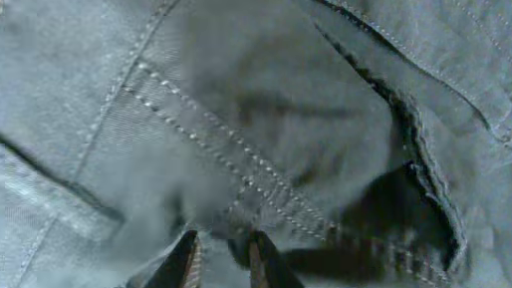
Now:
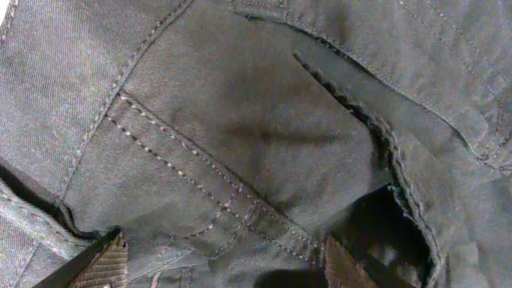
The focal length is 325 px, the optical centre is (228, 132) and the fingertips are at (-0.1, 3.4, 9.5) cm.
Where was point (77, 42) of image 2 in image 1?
[89, 5]
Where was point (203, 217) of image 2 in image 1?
[228, 192]
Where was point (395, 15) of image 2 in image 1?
out of view
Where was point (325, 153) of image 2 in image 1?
[343, 129]
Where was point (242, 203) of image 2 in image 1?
[263, 177]
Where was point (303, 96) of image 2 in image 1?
[323, 68]
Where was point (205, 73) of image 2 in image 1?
[224, 41]
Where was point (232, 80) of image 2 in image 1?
[251, 49]
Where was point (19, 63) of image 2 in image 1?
[25, 30]
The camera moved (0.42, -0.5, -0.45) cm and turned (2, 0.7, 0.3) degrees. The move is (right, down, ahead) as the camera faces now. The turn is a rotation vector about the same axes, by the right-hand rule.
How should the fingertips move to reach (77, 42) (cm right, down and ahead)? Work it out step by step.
In image 1: (89, 5)
Lens distortion: small
Corrected for the turn = (89, 5) rotated by (-2, -0.7, -0.3) degrees = (85, 18)
Shift in y = 18 − 42 = -24 px
Pixels from centre = 18 − 132 = -114 px
Depth = (focal length × move down − pixels from centre × move ahead) ÷ shift = (325 × (-0.5) − (-114) × (-0.45)) ÷ (-24) = (-162.5 − 51.3) ÷ (-24) = -213.8 ÷ (-24) = 8.9 cm
Right of the camera = (x − centre x) × depth ÷ focal length = (77 − 228) × 8.9 ÷ 325 = -4.1 cm
Down from the camera = (y − centre y) × depth ÷ focal length = (42 − 132) × 8.9 ÷ 325 = -2.5 cm
From the fingertips = (right, down, depth) − fingertips = (-4.1, -2.5, 8.9) − (-0.1, 3.4, 9.5) = (-4.0, -5.9, -0.6) cm
Between the fingers? no
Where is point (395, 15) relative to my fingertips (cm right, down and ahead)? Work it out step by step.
In image 1: out of view, so can't triangulate
Estimated depth ≈ 12.7 cm
Right of the camera = (x − centre x) × depth ÷ focal length = (395 − 228) × 12.7 ÷ 325 = 6.5 cm
Down from the camera = (y − centre y) × depth ÷ focal length = (15 − 132) × 12.7 ÷ 325 = -4.6 cm
From the fingertips = (right, down, depth) − fingertips = (6.5, -4.6, 12.7) − (-0.1, 3.4, 9.5) = (6.6, -8.0, 3.2) cm
Between the fingers? no
